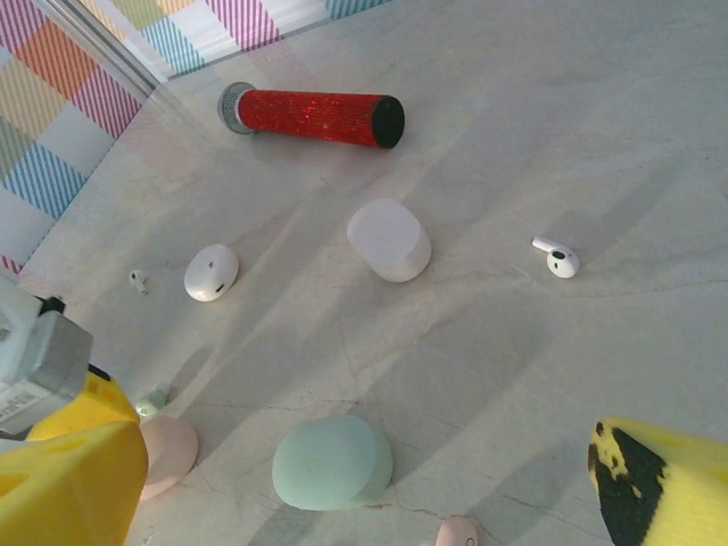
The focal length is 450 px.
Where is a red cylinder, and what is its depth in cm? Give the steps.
Location: (313, 114)
Endpoints: (309, 137), (313, 92)
Apparent size = sqrt((313 - 309)^2 + (137 - 92)^2) = 45 px
Real size: about 3.7 cm
Distance from the camera = focal length * real size / apparent size = 450 * 3.7 / 45 = 37.0 cm
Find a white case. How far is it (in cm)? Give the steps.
Location: (389, 239)
Endpoints: (366, 262), (415, 218)
Apparent size = sqrt((415 - 366)^2 + (262 - 218)^2) = 66 px
Real size: about 3.9 cm
Distance from the camera = focal length * real size / apparent size = 450 * 3.9 / 66 = 26.6 cm
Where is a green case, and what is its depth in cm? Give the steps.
Location: (332, 461)
Endpoints: (272, 462), (393, 462)
Apparent size = 393 - 272 = 121 px
Real size: about 6.1 cm
Distance from the camera = focal length * real size / apparent size = 450 * 6.1 / 121 = 22.7 cm
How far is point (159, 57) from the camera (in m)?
0.75
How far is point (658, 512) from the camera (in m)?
0.07
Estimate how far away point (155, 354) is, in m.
0.37
